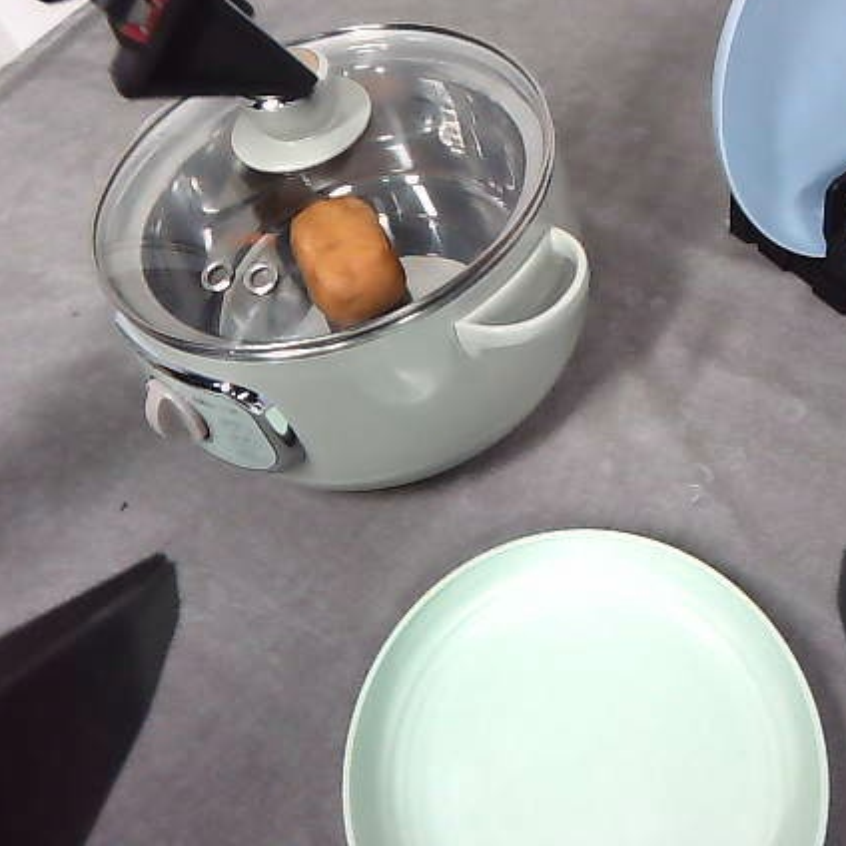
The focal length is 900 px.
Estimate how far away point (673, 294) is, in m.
0.549
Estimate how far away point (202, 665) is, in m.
0.455
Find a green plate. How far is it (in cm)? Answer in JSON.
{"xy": [585, 691], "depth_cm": 40.8}
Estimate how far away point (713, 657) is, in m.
0.404
